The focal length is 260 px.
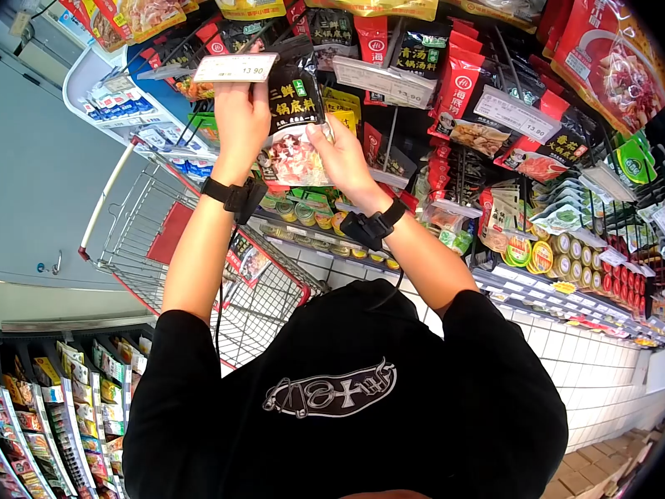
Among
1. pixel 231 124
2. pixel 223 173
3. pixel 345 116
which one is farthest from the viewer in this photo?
pixel 345 116

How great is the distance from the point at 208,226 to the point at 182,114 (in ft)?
1.85

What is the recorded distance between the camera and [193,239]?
0.978ft

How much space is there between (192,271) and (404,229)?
11.31 inches

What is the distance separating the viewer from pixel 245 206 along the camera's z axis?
13.96 inches

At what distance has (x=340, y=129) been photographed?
0.32 meters

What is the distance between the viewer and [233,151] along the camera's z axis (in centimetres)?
28.4

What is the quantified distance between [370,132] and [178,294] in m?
0.53

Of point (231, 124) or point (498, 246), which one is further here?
point (498, 246)

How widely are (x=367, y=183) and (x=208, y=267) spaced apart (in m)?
0.24

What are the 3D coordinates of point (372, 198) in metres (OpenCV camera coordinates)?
(0.054, -0.067, 0.334)

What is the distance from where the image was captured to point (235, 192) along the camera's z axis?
12.02 inches

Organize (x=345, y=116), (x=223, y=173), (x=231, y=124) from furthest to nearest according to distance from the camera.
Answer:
(x=345, y=116) > (x=223, y=173) > (x=231, y=124)

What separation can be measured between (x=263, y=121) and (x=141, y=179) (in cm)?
70.7

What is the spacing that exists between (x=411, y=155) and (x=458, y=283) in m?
0.63

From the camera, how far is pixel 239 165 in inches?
11.52

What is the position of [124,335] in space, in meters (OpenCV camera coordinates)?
(-1.402, 0.597, 1.254)

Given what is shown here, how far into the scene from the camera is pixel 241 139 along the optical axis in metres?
0.28

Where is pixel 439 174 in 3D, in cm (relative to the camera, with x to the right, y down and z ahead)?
(23.9, -16.4, 51.7)

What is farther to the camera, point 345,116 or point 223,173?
point 345,116

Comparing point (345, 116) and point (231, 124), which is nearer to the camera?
point (231, 124)

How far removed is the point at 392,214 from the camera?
0.34 meters

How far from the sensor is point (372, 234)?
37.3 cm
